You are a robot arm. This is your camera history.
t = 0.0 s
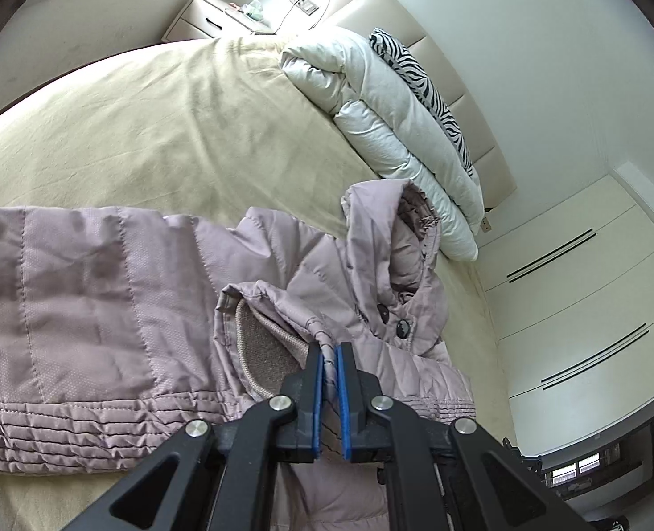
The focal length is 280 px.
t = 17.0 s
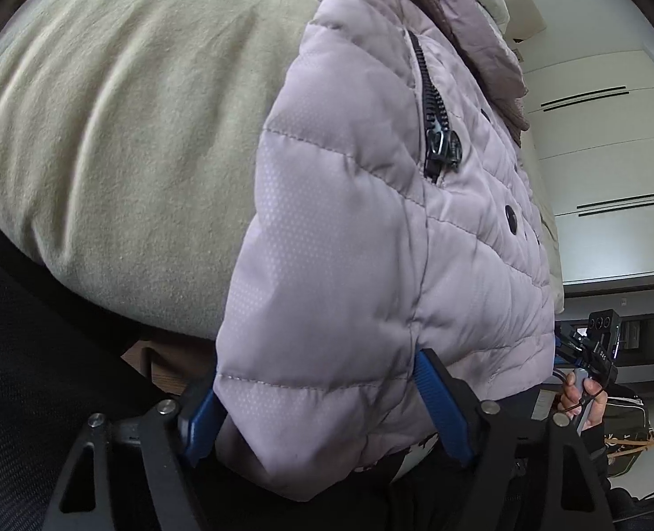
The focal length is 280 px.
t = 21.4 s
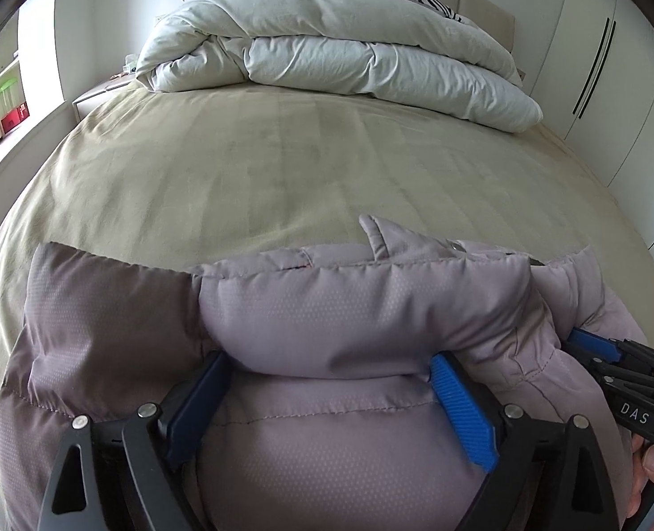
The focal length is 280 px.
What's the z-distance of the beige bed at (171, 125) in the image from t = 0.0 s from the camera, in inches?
The beige bed at (171, 125) in the image from t = 0.0 s sits about 9.0 inches away.
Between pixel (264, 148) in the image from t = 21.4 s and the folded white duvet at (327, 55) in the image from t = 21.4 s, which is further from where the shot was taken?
The more distant is the folded white duvet at (327, 55) in the image from t = 21.4 s.
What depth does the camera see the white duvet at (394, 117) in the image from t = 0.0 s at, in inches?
The camera is 27.0 inches from the white duvet at (394, 117) in the image from t = 0.0 s.
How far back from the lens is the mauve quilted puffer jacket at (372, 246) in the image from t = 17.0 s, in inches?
3.2 inches, roughly.
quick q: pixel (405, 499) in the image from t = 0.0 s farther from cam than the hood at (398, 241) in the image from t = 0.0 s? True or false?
false
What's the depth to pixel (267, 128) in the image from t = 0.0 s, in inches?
Roughly 15.6 inches from the viewpoint.
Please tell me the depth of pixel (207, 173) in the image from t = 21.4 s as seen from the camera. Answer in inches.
Roughly 9.7 inches from the viewpoint.
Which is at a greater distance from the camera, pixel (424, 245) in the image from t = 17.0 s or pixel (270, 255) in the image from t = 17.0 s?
It's pixel (424, 245) in the image from t = 17.0 s.
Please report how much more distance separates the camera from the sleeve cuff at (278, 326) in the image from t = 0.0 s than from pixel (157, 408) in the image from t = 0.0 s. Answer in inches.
Approximately 1.6 inches.
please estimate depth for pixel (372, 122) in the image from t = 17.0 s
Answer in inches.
I'd estimate 3.2 inches.
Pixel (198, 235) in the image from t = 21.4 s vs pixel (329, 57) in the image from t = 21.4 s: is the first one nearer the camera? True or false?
true
